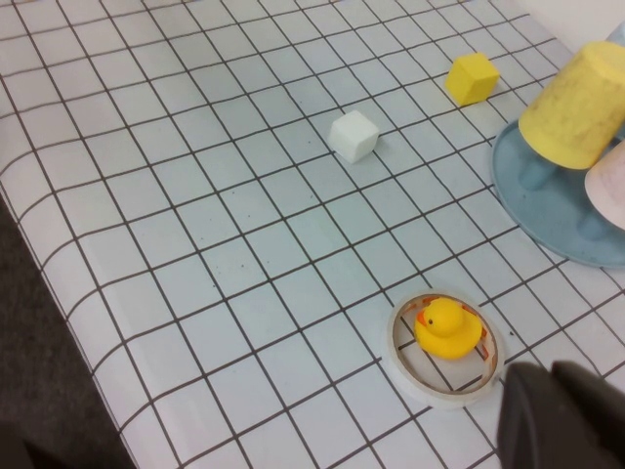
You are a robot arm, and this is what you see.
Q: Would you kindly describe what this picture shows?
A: A table covered with a white cloth with a dark grid pattern holds a toy duck in a round white dish, a white cube, a yellow cube, and a blue holder with upside-down cups.
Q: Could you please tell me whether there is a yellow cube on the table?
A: Yes, there is.
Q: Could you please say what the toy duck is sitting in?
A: The toy duck is sitting in a shallow, round white dish.
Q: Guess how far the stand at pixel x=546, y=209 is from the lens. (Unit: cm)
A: It's 52.6cm away.
